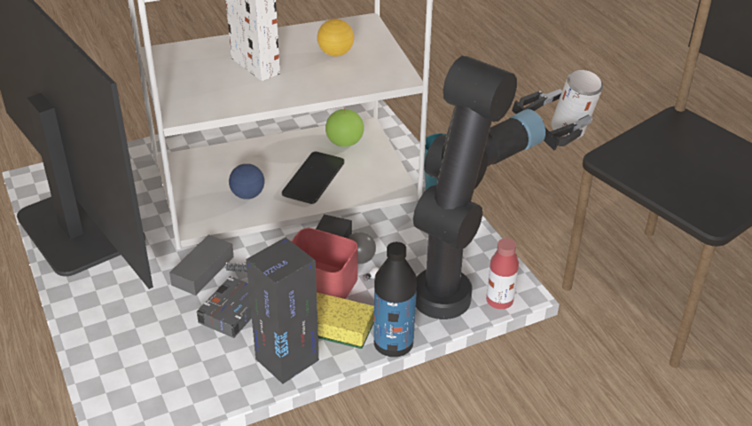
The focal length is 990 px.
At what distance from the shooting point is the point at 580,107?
5.899 ft

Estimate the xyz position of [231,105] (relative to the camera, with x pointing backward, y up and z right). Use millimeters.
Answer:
(-1668, 181, -244)

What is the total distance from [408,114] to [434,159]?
1.890 m

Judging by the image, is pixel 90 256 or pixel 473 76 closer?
pixel 473 76

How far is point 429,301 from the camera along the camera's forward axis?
64.10 inches

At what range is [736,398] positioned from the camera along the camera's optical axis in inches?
101.12

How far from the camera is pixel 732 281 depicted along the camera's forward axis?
290.5cm

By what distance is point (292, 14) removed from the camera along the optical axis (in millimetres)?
4117

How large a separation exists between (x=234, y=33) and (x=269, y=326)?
553 millimetres

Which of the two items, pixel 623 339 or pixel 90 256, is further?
pixel 623 339

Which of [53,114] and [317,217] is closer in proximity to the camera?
[53,114]

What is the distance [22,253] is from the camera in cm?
296.5

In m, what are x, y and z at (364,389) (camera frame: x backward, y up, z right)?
(-2.577, -0.457, -0.031)

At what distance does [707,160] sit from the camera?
2.590 m

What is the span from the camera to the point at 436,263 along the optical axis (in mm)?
1593

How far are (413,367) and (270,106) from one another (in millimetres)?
1167

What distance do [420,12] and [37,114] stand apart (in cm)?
271.7
